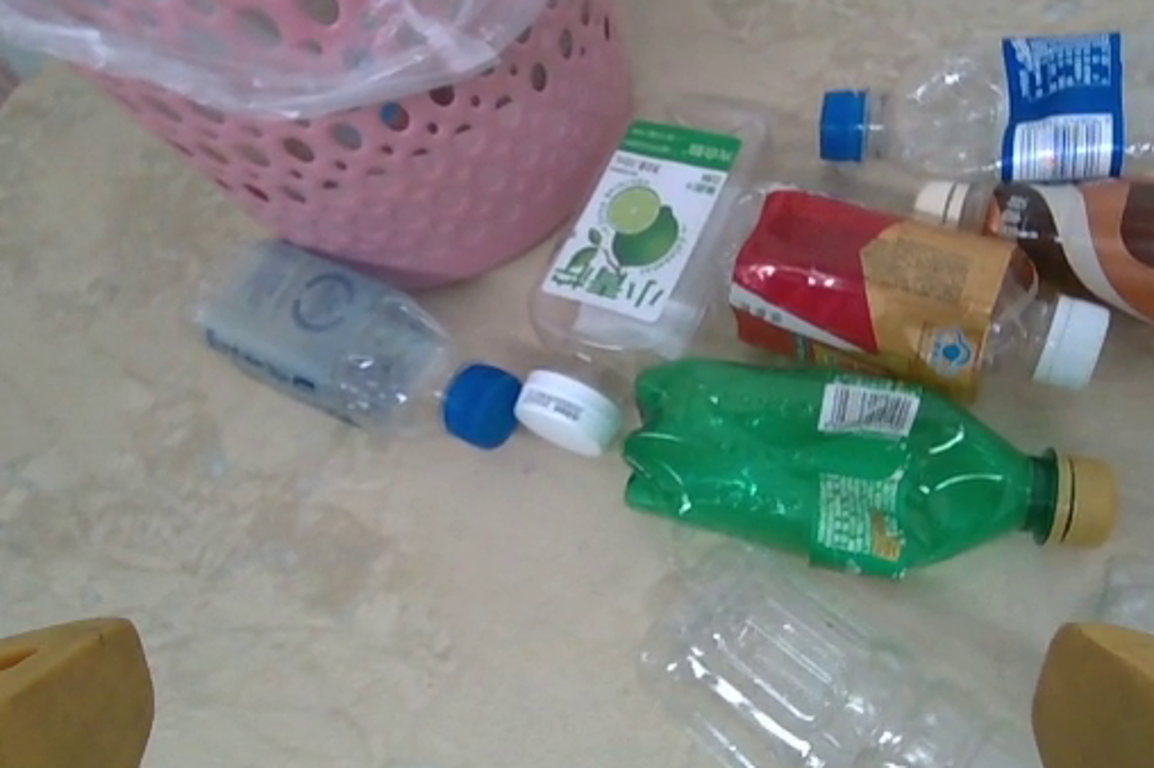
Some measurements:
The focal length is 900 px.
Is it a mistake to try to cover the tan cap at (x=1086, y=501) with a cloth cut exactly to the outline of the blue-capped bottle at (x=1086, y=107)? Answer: no
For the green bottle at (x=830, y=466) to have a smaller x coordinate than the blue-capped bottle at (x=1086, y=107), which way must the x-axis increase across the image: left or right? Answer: right
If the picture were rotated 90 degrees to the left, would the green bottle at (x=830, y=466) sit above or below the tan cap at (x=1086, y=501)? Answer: below
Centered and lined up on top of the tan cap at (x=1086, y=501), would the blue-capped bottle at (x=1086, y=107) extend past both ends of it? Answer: yes
